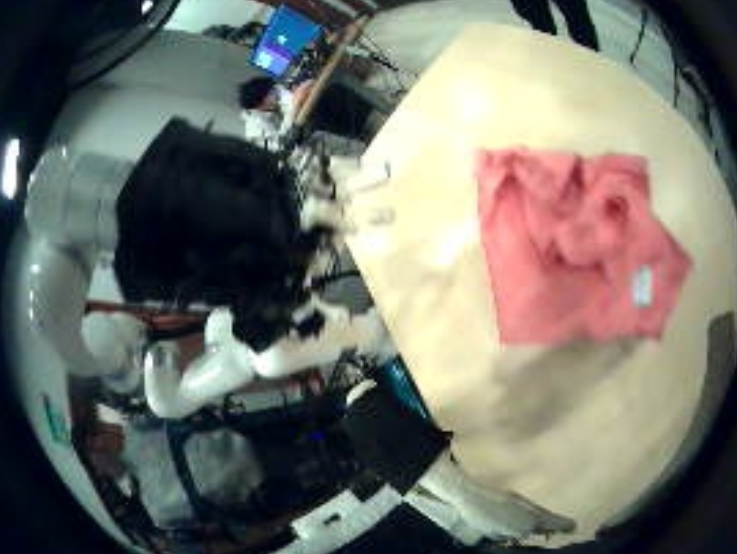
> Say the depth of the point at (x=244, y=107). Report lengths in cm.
95.3 centimetres
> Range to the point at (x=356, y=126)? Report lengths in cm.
176.2 centimetres
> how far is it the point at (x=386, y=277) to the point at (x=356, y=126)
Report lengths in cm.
199.8 centimetres
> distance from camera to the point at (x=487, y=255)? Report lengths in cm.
23.1 centimetres
